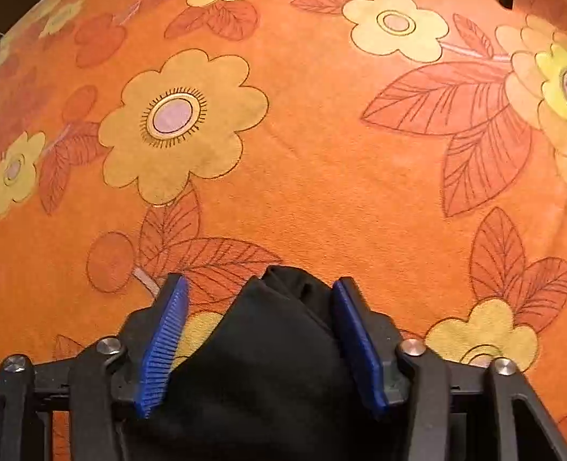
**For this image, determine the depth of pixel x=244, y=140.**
About 16.5 centimeters

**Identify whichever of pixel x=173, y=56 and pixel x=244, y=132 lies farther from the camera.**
Pixel x=173, y=56

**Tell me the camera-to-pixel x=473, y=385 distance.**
About 7.1 centimeters

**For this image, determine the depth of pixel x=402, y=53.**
About 17.1 centimeters

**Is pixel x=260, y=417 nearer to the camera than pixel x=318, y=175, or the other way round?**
Pixel x=260, y=417

